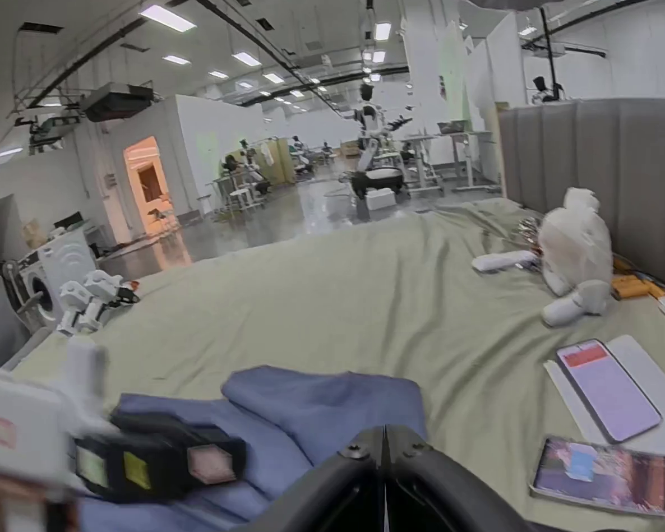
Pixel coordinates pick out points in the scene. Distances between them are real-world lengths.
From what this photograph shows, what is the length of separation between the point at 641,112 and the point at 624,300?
366 millimetres

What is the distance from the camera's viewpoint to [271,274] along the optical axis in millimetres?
923

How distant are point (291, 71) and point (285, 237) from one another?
18.591ft

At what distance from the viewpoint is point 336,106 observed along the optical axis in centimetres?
687.8

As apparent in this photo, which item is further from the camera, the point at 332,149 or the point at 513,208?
the point at 332,149

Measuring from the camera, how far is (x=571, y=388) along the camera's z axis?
0.950 ft

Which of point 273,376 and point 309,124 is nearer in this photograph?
point 273,376

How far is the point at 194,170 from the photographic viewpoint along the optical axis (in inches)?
262.32

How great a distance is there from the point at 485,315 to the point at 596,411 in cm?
25.0

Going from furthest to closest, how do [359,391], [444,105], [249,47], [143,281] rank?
1. [249,47]
2. [444,105]
3. [143,281]
4. [359,391]

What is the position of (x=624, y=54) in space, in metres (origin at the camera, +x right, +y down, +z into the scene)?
(6.912, -5.702, 4.460)

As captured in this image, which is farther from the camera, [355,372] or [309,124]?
[309,124]

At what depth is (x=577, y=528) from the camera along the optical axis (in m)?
0.148

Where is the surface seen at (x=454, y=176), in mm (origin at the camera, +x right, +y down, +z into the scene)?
(1834, -1409, 4557)

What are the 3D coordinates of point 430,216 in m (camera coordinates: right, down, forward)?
(0.340, -0.179, 1.071)

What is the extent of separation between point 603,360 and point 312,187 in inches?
253.99

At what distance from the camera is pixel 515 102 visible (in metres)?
2.321

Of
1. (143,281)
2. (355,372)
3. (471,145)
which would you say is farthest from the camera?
(471,145)

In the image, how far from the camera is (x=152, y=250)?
17.711 ft

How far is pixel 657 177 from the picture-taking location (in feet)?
1.143

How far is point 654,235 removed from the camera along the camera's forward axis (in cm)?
38.2

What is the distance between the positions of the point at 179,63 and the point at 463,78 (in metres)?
6.715

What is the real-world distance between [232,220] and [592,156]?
5.564 metres
